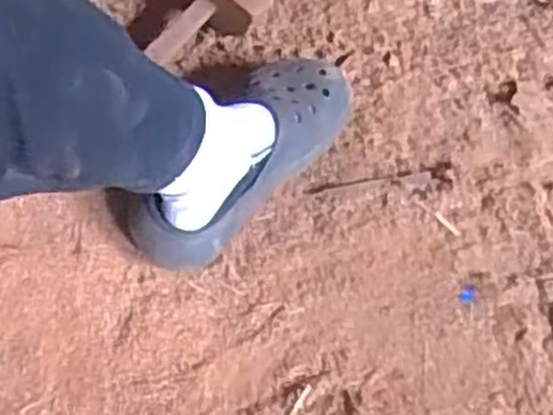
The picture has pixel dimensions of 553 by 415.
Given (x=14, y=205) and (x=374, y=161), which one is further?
(x=374, y=161)

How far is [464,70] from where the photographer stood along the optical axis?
88.9 centimetres

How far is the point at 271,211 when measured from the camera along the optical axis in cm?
77.2

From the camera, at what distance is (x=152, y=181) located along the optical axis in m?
0.595

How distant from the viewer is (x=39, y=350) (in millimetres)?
667

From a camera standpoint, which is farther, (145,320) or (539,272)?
(539,272)

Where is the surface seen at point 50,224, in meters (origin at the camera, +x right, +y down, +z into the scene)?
(-0.207, 0.016, 0.719)

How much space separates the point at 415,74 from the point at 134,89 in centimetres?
43.7

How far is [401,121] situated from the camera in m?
0.848

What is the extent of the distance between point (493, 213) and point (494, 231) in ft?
0.056

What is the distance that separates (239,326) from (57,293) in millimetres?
163

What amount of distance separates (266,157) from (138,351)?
0.654 ft

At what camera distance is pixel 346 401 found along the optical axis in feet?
2.273

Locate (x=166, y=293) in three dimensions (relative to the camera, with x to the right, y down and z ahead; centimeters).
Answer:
(-9.9, 7.6, 71.4)

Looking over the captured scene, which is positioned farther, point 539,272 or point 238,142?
point 539,272

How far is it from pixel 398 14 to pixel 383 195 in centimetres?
23.9

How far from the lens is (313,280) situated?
74.9 centimetres

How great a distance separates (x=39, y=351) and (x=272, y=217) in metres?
0.249

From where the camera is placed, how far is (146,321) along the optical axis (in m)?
0.698

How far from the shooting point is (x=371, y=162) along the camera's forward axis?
2.659 ft

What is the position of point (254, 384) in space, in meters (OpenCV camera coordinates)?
(-0.020, 0.149, 0.692)
